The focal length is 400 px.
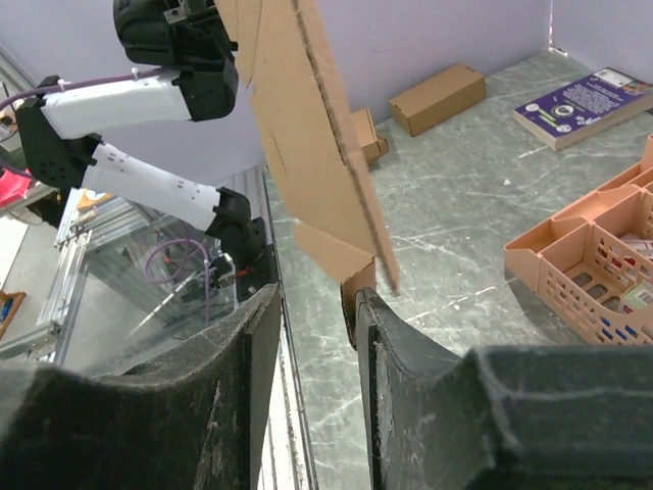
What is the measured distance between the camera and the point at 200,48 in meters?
0.47

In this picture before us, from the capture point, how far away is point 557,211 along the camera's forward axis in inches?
24.65

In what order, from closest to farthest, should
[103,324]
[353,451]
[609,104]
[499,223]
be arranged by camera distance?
[353,451] → [499,223] → [609,104] → [103,324]

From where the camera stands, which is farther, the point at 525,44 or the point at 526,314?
the point at 525,44

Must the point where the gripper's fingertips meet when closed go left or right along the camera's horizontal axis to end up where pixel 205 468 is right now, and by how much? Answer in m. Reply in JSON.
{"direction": "left", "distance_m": 0.020}

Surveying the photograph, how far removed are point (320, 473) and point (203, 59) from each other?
1.748 ft

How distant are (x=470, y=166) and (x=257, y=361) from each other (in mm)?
713

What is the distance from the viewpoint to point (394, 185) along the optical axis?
2.581ft

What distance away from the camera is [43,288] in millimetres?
2392

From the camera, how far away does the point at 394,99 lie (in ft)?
2.89

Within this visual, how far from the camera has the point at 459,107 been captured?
33.45 inches

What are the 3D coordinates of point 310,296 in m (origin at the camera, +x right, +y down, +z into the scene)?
(-0.040, 0.093, 0.685)

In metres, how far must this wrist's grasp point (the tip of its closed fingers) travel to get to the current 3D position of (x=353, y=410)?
0.44

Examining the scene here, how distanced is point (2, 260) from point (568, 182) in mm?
3335

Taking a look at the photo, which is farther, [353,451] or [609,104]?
[609,104]

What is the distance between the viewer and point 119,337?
2.725ft

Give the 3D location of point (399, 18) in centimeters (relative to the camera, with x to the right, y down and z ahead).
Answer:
(13.3, -45.6, 81.3)

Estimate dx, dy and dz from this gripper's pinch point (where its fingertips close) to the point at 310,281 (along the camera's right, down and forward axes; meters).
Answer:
(-0.038, 0.052, 0.556)

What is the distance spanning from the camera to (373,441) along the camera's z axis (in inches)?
4.29

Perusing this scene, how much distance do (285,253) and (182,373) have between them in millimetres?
700

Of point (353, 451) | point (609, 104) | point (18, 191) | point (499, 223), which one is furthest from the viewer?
point (18, 191)

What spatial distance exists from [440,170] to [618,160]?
0.943 feet

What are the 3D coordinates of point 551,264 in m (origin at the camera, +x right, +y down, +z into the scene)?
(0.284, 0.030, 0.522)

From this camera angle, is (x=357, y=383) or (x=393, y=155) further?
(x=393, y=155)

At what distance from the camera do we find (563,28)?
0.86m

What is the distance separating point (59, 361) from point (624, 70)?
1.24 metres

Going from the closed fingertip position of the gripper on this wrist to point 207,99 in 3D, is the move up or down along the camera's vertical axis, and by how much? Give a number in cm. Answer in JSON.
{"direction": "up", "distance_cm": 19.7}
